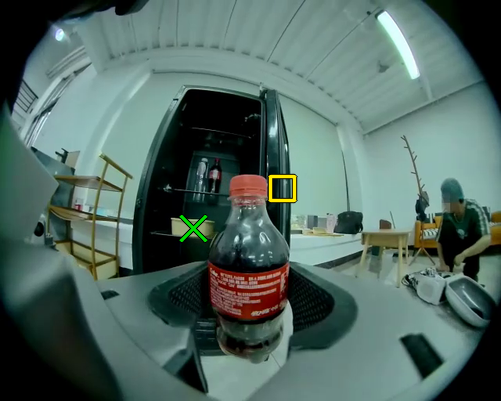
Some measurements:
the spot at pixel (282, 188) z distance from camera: 30.5 centimeters
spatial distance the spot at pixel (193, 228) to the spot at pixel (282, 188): 26.9 centimeters
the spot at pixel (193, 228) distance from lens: 30.3 centimeters
